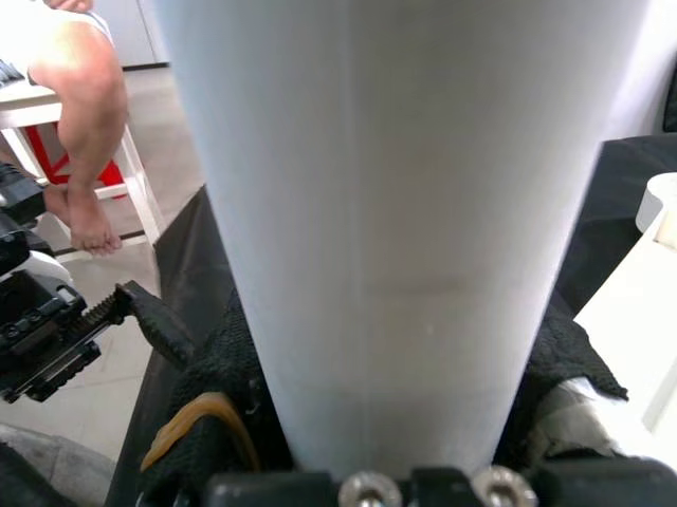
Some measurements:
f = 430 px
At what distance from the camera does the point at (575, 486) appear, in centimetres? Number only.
5.4
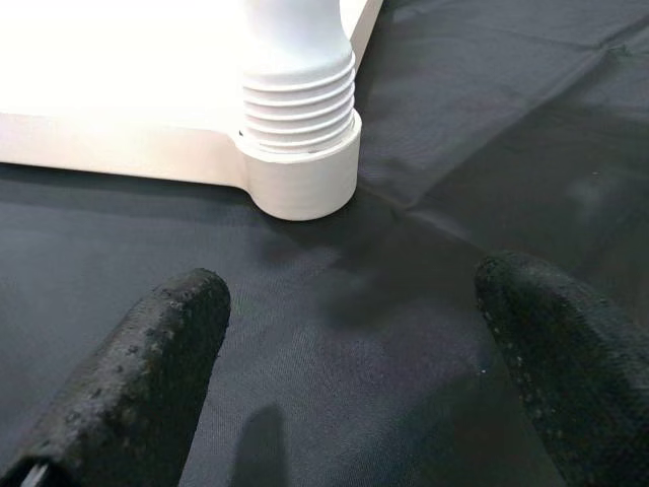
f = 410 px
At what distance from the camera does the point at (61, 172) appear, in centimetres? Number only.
23.0
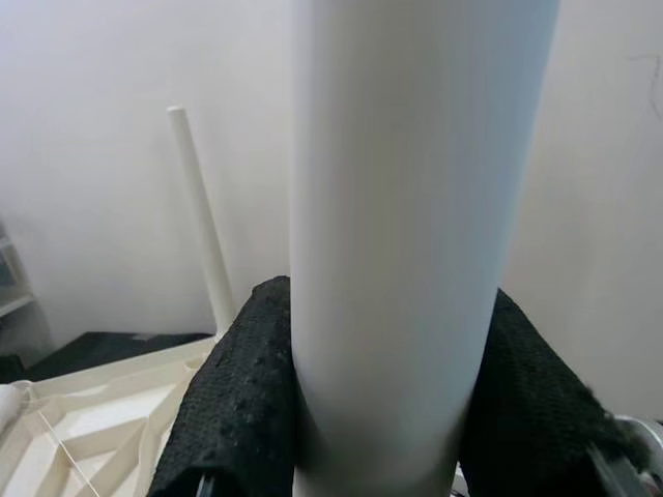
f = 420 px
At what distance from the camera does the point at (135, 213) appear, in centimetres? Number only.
78.5
